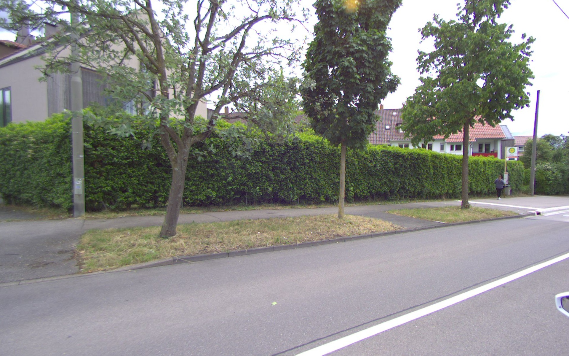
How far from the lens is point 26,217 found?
7661 millimetres

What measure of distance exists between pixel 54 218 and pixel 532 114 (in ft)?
114

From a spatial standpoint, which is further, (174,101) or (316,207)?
(316,207)

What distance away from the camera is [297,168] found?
41.1 feet

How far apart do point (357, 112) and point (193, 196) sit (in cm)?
612

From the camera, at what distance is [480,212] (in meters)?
11.9

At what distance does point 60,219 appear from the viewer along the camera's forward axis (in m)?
7.55

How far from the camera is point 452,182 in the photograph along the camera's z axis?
1959cm

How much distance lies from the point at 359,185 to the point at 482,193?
45.4 ft

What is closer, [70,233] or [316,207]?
[70,233]

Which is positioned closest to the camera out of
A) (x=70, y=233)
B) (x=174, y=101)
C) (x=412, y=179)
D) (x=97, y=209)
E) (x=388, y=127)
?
(x=174, y=101)

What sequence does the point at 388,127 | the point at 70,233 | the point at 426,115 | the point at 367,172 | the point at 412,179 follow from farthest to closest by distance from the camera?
1. the point at 388,127
2. the point at 412,179
3. the point at 367,172
4. the point at 426,115
5. the point at 70,233

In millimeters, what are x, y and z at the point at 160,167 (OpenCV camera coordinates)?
(-4163, -394, 9643)

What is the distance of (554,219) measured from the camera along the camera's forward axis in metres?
11.6

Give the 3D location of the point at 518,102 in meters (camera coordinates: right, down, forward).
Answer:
(10.22, -3.28, 12.84)

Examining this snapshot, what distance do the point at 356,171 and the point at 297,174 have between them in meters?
3.61

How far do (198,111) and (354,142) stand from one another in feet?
18.7

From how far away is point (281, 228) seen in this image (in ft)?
23.9

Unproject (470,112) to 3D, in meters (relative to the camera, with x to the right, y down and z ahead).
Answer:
(8.47, -2.97, 13.43)

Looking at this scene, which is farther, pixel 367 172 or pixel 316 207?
pixel 367 172

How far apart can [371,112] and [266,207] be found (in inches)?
203

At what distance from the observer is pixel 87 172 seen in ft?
27.8

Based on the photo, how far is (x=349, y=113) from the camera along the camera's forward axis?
316 inches
